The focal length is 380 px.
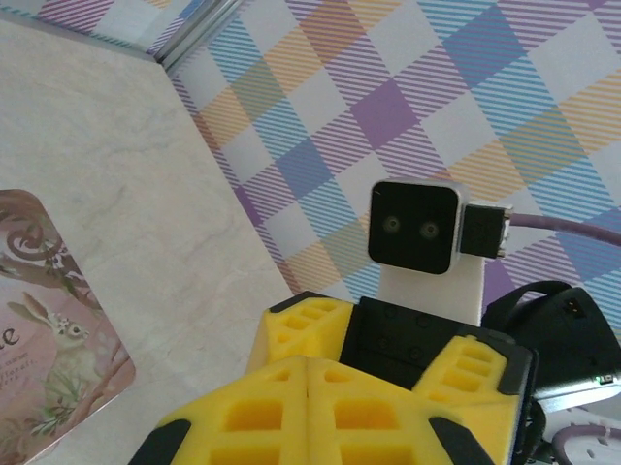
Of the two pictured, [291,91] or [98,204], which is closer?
[98,204]

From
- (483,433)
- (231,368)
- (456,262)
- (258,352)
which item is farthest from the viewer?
(231,368)

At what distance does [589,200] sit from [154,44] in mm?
798

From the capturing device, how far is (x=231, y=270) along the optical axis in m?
0.599

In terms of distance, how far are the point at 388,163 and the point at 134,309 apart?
0.464 m

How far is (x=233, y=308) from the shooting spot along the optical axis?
561mm

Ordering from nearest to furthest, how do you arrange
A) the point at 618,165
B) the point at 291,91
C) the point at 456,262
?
the point at 456,262
the point at 618,165
the point at 291,91

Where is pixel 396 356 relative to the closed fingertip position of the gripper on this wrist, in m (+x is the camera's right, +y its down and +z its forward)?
(0.041, 0.021, 0.081)

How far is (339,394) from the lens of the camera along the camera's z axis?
7.1 cm

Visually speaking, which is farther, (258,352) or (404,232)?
(404,232)

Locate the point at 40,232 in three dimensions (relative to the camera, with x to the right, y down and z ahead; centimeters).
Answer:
(-20.5, -0.1, 29.2)

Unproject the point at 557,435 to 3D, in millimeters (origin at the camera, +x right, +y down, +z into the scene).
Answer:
(191, 153, 286)

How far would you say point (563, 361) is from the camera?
0.665 feet

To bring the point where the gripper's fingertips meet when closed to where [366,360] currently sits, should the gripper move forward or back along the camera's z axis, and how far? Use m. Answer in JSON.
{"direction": "forward", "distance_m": 0.087}

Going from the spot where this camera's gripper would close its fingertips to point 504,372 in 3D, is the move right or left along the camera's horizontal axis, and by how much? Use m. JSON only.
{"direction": "right", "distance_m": 0.064}

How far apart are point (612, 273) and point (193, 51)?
83.3cm

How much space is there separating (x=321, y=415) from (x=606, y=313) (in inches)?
28.15

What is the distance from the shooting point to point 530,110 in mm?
573

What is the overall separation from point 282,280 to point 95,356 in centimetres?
44.1

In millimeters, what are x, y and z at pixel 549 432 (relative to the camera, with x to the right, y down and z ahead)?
(187, 152, 287)

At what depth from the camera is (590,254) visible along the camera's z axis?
58.4 centimetres

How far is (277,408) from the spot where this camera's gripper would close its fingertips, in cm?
2.5

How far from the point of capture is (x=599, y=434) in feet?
0.962

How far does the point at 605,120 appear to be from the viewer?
54.3 centimetres

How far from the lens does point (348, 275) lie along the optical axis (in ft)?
2.408

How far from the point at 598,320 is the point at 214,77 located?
74.2 cm

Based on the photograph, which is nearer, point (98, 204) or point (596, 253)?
point (98, 204)
